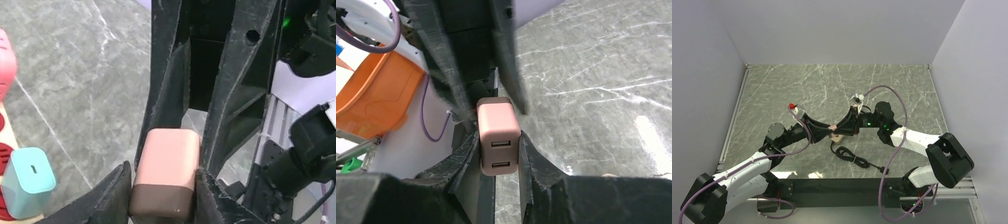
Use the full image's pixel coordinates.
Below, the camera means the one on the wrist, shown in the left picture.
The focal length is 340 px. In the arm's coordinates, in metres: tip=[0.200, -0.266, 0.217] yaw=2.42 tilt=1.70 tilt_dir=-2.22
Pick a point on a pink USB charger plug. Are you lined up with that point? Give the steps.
Pink USB charger plug: pixel (168, 167)
Spot straight below the gripper: (164, 174)
Gap right in the picture: about -0.002 m
Gap up in the picture: about -0.003 m
Picture right, in the arm's axes = (cos(yaw), sin(yaw)) = (cos(2.42), sin(2.42)) = (-0.751, 0.661)
Picture up, in the arm's axes = (-sin(yaw), cos(yaw)) = (-0.661, -0.751)
Move = gap right * picture right + gap up * picture up = -0.002 * (-0.751, 0.661) + (-0.003) * (-0.661, -0.751) = (0.003, 0.001) m
New position = tip + move = (0.200, -0.266) + (0.003, 0.001) = (0.203, -0.265) m
Distance to move = sqrt(0.003^2 + 0.001^2) = 0.003 m
Lined up (within 0.02 m)? 0.003 < 0.02, so yes
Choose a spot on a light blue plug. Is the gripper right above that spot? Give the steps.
Light blue plug: pixel (28, 182)
Spot straight below the gripper: (164, 174)
Gap right in the picture: about -0.055 m
Gap up in the picture: about 0.064 m (as if seen from straight overhead; perspective puts the point's pixel below the landing spot)
Picture right, in the arm's axes = (cos(yaw), sin(yaw)) = (cos(2.42), sin(2.42)) = (-0.751, 0.661)
Picture up, in the arm's axes = (-sin(yaw), cos(yaw)) = (-0.661, -0.751)
Move = gap right * picture right + gap up * picture up = -0.055 * (-0.751, 0.661) + 0.064 * (-0.661, -0.751) = (-0.001, -0.084) m
New position = tip + move = (0.200, -0.266) + (-0.001, -0.084) = (0.199, -0.350) m
Distance to move = sqrt((-0.001)^2 + (-0.084)^2) = 0.084 m
Lined up (within 0.02 m)? 0.084 >= 0.02, so no
